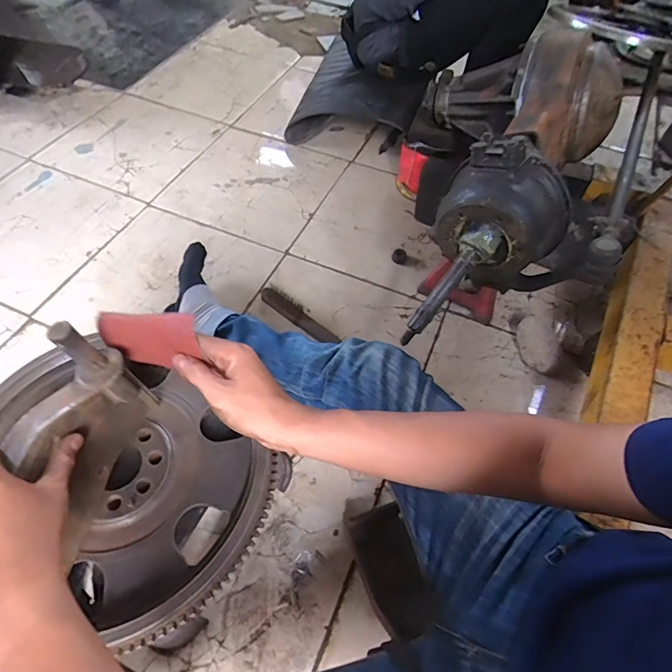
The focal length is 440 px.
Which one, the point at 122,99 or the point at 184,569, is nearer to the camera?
the point at 184,569

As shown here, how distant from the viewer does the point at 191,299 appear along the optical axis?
0.86 meters

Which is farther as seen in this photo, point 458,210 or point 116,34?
point 116,34

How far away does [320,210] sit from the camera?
1.15 meters

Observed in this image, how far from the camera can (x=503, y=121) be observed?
85.1 cm

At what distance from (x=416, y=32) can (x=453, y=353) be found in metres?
0.83

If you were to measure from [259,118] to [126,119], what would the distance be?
39.7 cm

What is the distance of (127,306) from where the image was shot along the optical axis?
95.8cm

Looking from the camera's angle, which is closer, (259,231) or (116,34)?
(259,231)

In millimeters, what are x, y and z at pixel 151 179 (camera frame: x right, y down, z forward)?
(-497, -423, 1185)

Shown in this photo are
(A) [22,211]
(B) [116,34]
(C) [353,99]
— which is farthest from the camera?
(B) [116,34]

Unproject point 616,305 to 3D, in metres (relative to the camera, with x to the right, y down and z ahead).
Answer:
(0.502, -0.055, 0.785)

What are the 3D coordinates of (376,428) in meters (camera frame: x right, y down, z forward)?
(0.036, 0.082, 0.386)

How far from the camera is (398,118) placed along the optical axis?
3.793 ft

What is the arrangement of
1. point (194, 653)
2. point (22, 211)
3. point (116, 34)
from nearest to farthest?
point (194, 653) < point (22, 211) < point (116, 34)

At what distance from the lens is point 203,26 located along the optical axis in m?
1.62

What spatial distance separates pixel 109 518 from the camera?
42.6 cm

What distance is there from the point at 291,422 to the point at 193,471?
149mm

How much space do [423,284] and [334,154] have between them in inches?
20.99

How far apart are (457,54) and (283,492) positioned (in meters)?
1.15

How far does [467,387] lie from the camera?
0.88 metres

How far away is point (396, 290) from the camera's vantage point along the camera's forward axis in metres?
1.01

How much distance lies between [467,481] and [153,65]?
1.68 metres
